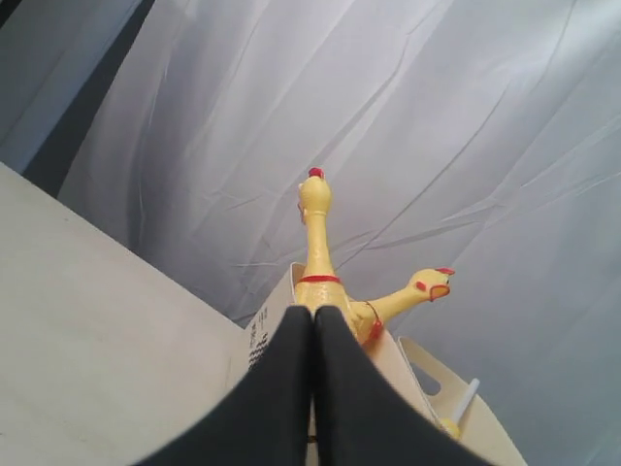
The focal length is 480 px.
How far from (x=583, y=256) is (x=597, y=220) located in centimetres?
6.6

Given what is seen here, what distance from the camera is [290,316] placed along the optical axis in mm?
108

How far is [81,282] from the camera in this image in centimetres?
53.9

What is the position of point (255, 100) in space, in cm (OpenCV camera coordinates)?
(-9.0, -18.5, 79.9)

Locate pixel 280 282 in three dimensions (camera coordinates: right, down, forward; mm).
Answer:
(-36, 89, 600)

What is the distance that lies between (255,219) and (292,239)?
7.3 cm

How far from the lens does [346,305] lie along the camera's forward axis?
1.766 feet

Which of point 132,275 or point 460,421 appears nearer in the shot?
point 132,275

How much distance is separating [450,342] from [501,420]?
0.19 metres

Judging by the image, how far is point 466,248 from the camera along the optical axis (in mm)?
836

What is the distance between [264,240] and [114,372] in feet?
1.36

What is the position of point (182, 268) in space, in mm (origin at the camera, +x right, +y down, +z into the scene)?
(-233, 106, 883)

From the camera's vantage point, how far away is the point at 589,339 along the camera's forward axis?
876 millimetres

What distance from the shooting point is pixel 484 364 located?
2.899ft

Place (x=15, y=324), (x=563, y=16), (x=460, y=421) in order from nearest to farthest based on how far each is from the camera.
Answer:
(x=15, y=324) < (x=460, y=421) < (x=563, y=16)

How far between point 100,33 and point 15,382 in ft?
2.50

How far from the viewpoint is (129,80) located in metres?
0.88

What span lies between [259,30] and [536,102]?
0.46 m

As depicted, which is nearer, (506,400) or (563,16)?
(563,16)

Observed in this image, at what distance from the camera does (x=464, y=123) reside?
788mm

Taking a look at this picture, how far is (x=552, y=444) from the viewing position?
3.007 ft

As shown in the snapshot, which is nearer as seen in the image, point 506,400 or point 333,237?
point 333,237

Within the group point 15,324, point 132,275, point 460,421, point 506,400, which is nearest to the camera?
point 15,324
